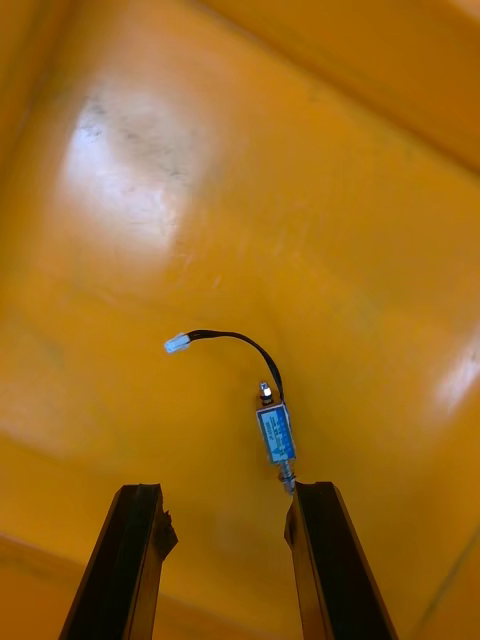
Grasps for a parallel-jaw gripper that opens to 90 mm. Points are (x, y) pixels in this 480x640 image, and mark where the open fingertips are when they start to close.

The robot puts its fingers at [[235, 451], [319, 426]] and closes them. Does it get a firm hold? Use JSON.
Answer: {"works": true}

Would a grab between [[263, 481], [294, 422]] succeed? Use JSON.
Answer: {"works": false, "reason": "finger_hits_object"}

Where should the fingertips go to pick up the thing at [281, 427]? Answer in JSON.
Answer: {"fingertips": [[242, 449], [312, 434]]}

